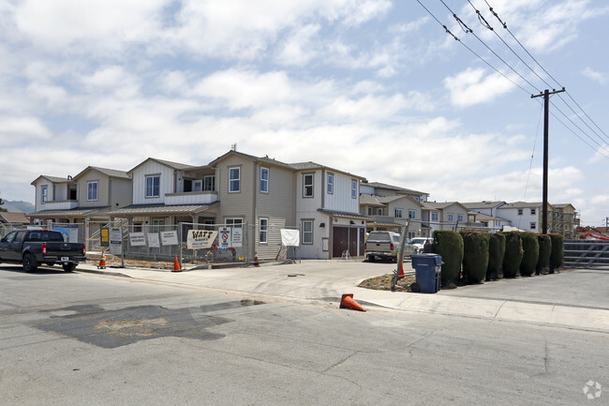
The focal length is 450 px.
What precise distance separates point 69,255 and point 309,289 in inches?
433

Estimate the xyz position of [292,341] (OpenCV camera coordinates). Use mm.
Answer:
(-195, 2303, 7551)

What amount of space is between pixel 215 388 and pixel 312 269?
54.5 feet

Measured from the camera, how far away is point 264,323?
909 centimetres

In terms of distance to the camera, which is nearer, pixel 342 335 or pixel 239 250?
pixel 342 335

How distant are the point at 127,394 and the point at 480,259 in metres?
13.3

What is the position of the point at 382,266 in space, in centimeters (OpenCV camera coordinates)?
(417, 339, 2420)

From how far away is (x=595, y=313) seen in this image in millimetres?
10711

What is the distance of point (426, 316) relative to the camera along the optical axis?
421 inches

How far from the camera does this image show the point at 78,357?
6277 millimetres

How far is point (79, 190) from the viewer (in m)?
39.9

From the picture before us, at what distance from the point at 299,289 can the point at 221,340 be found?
24.4 ft

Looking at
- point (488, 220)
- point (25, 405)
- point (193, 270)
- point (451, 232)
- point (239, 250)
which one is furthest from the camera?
point (488, 220)

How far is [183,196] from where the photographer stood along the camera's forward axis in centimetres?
3098

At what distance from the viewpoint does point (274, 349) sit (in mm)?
7000

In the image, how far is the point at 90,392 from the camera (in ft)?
16.3

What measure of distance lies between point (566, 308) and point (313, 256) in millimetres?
20447

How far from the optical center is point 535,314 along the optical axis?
1072cm

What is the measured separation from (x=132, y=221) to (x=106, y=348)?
2883 cm

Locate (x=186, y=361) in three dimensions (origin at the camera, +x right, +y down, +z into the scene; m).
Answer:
(-1.60, 2.16, 6.20)

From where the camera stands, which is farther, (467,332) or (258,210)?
(258,210)

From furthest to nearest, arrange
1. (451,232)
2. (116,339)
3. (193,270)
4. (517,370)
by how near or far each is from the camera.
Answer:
1. (193,270)
2. (451,232)
3. (116,339)
4. (517,370)

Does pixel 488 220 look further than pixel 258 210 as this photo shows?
Yes
